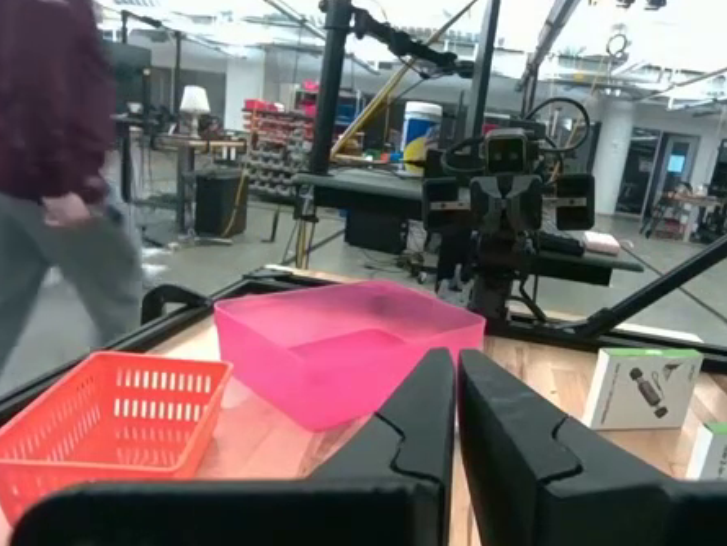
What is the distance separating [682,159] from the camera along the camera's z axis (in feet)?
11.77

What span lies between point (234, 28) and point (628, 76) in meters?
2.89

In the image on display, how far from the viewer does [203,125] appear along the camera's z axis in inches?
158.90

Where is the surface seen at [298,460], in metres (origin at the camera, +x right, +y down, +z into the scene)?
(-0.053, 0.153, 0.436)

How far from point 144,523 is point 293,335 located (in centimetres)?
63.0

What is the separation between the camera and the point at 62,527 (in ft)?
0.12

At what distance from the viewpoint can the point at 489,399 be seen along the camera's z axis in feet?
0.26

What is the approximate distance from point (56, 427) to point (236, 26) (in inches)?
166.25

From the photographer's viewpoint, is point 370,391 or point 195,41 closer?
point 370,391

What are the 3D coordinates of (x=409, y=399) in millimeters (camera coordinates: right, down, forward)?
(7, 19, 79)

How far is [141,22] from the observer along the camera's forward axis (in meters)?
4.07

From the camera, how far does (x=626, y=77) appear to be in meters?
3.54

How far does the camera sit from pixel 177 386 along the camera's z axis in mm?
460

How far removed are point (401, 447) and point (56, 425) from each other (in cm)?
39.3

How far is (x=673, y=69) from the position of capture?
11.325ft

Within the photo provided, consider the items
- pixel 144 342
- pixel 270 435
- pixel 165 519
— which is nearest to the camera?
pixel 165 519

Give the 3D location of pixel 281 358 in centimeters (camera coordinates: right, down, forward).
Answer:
(-7.3, 7.8, 48.8)

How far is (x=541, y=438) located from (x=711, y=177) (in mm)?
4357

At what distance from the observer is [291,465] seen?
431 mm

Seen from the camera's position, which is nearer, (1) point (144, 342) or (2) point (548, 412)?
(2) point (548, 412)

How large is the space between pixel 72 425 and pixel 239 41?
4.20 metres

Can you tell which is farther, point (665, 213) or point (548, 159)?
point (665, 213)

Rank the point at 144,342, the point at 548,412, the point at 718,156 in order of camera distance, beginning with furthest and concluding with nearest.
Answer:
the point at 718,156
the point at 144,342
the point at 548,412
